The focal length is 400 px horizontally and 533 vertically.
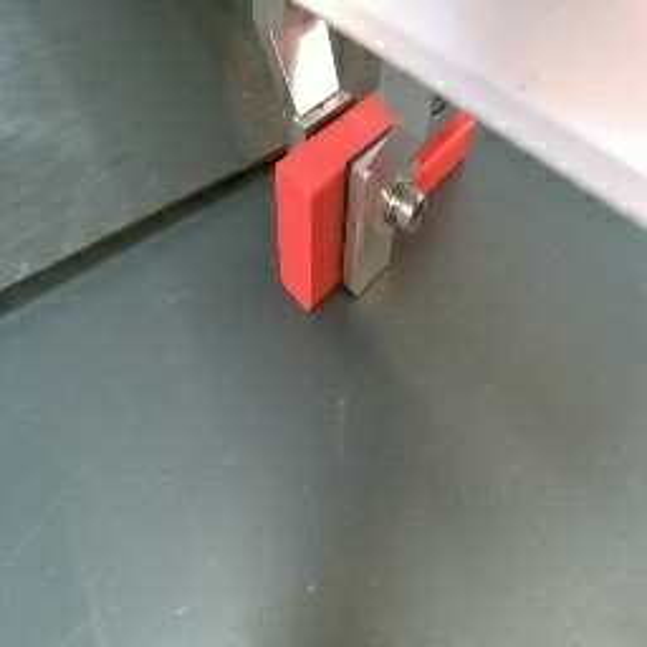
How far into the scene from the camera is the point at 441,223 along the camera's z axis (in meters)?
0.162

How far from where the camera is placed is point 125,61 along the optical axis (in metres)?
0.144

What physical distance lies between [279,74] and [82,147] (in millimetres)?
75

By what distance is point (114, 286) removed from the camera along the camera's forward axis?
146 mm

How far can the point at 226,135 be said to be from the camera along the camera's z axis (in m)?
0.162

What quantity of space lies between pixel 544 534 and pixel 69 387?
14.4 cm

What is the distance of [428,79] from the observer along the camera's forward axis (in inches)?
3.10

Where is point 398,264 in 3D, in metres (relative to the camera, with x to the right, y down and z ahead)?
(0.031, -0.018, 0.152)

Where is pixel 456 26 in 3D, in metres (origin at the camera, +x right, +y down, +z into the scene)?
(0.025, -0.041, 0.071)

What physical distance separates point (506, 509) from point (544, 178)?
0.402ft

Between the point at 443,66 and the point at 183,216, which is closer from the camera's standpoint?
the point at 443,66

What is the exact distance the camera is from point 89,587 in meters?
0.099

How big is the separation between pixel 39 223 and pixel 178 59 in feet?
0.224

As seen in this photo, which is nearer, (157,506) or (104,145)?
(157,506)

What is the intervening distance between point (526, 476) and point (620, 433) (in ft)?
0.110

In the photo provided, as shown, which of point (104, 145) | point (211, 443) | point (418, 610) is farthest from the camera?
point (104, 145)

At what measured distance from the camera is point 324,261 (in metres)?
0.134

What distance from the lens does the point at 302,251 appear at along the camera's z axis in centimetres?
12.9

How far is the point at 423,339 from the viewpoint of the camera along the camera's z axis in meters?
0.135

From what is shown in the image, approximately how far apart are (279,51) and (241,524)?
10.6 centimetres

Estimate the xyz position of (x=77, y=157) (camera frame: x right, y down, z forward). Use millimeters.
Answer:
(-86, -45, 140)

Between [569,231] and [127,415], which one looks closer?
[127,415]

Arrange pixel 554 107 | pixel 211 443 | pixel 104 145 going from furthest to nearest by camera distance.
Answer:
pixel 104 145 > pixel 211 443 > pixel 554 107
